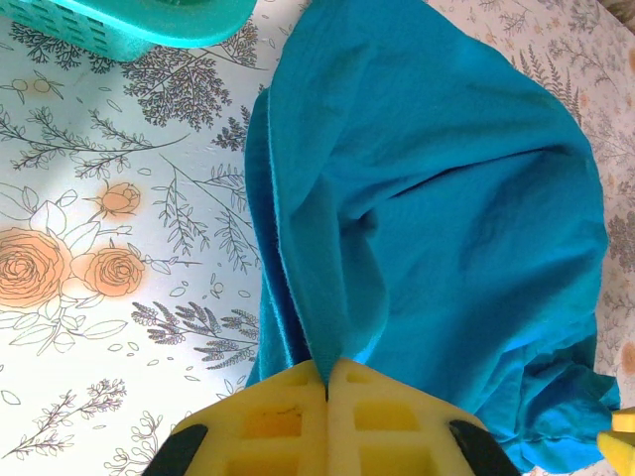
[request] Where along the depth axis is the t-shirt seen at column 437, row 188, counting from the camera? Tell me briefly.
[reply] Estimated at 29.7 centimetres.
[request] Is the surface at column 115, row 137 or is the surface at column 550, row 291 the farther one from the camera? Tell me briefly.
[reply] The surface at column 550, row 291 is the more distant one.
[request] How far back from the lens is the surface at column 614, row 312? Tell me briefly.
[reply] Close to 46.0 centimetres.
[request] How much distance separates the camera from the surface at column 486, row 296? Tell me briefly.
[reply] It's about 30.6 centimetres away.
